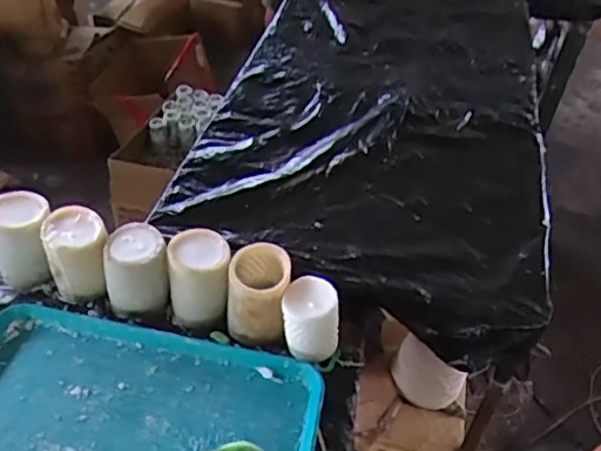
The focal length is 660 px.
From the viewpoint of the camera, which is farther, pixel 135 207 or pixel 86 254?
pixel 135 207

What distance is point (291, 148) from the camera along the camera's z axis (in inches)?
45.04

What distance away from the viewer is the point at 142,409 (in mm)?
774

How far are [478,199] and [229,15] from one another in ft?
5.01

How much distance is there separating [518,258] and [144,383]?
57.5 centimetres

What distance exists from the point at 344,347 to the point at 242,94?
55.0cm

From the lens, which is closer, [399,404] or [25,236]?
[25,236]

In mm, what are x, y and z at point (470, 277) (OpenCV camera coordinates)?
(245, 75, 955)

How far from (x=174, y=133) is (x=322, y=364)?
1.07m

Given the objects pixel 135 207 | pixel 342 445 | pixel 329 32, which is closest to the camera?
pixel 342 445

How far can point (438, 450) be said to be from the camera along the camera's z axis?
1174 mm

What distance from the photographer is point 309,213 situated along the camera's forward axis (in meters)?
1.02

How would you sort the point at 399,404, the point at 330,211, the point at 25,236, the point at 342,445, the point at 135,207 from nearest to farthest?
the point at 342,445
the point at 25,236
the point at 330,211
the point at 399,404
the point at 135,207

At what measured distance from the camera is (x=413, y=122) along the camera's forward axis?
1250 mm

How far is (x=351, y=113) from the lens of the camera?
1.26 metres

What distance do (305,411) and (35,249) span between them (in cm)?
41.9

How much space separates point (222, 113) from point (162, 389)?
1.795 ft

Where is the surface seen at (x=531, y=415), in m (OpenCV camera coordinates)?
(0.557, 0.458, 1.601)

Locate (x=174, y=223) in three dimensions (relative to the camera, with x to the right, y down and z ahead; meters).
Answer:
(-0.188, -0.003, 0.973)

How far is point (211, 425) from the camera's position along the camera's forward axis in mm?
775

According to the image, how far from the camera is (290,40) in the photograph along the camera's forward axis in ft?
4.71

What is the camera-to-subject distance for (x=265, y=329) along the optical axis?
0.85 meters

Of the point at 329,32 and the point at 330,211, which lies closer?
the point at 330,211
